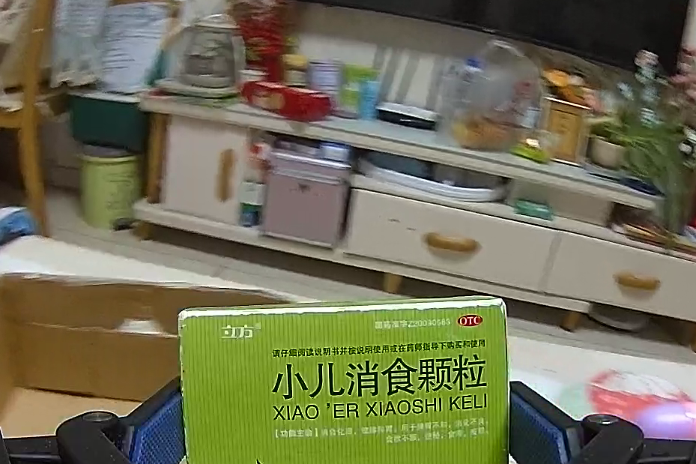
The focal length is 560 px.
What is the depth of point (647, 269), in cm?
130.9
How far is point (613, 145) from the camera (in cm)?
136.9
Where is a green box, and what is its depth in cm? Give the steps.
Location: (343, 423)
Opposite edges: (184, 434), (508, 421)
Apparent span = sqrt((508 - 184)^2 + (434 - 421)^2) = 324 px
Actual span ≈ 7.1 cm
Distance from the camera = focal length * actual span / apparent span = 560 * 7.1 / 324 = 12.3 cm
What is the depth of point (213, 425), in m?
0.115
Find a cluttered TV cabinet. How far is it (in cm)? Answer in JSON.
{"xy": [457, 220], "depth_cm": 132.0}
